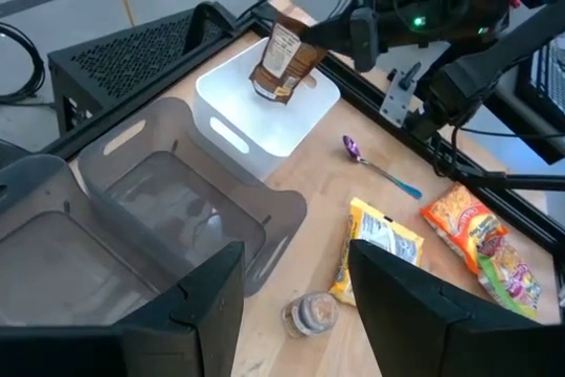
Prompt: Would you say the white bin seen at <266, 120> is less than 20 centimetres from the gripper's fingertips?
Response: No.

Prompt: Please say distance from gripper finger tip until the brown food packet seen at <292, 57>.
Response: 0.375 metres.

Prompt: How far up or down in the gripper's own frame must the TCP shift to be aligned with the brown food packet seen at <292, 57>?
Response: 0.070 metres up.

